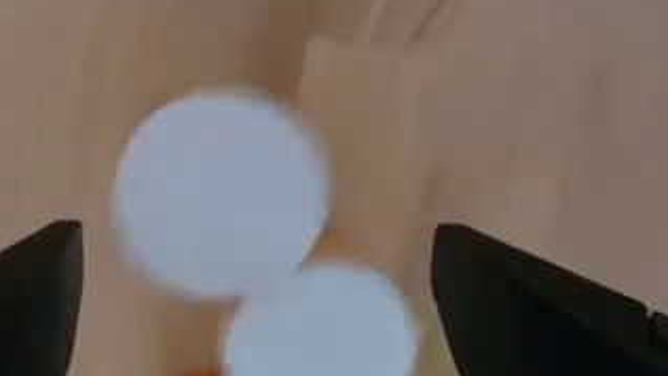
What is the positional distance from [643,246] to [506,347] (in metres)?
0.19

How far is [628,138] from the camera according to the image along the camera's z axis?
0.819 ft

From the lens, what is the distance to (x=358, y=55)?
21.6cm

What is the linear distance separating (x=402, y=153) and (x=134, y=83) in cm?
8.9

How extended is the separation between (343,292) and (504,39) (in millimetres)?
109

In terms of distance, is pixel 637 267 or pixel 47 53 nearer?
pixel 47 53

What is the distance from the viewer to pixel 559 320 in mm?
81

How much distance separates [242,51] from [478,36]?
0.07m

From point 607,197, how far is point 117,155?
0.548 feet

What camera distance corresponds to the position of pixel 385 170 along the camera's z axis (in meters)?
0.23

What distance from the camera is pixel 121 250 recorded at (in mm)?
215

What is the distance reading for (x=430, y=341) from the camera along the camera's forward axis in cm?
25.5

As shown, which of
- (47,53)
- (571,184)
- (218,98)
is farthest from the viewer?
(571,184)

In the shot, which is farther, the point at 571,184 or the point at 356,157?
the point at 571,184

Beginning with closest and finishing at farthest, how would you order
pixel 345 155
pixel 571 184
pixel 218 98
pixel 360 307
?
pixel 218 98 → pixel 360 307 → pixel 345 155 → pixel 571 184

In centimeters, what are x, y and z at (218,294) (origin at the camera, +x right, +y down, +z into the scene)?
(-2.6, 2.4, 15.2)

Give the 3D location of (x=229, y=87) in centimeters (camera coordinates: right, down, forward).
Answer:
(-3.3, -3.1, 20.8)

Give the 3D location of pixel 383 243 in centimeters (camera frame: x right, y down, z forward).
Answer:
(1.5, 1.8, 23.9)

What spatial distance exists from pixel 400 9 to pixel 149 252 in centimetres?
11.5

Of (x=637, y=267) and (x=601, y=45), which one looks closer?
(x=601, y=45)

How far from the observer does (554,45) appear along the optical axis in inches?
9.13

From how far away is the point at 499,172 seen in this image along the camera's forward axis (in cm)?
24.1

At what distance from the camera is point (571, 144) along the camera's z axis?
0.804ft
